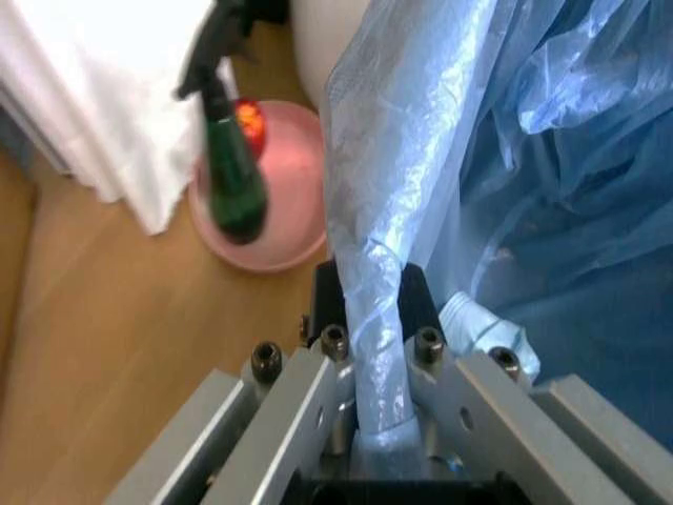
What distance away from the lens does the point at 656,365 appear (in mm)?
195

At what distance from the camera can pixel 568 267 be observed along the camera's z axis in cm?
22.8

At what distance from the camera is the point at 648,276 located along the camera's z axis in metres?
0.194

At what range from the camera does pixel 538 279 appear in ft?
0.801

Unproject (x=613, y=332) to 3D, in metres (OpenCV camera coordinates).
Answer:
(0.177, 0.038, 0.214)

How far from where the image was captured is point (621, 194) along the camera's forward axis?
0.189 m

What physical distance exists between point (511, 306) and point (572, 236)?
2.25 inches

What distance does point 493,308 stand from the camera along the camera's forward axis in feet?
0.857

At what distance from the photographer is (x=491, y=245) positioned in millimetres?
251

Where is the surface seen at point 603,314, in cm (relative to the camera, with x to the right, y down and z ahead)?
(17.4, 2.9, 21.8)

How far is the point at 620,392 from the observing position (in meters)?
0.210

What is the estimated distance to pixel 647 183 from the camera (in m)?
0.181

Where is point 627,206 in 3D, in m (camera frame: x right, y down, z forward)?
(0.167, -0.020, 0.193)
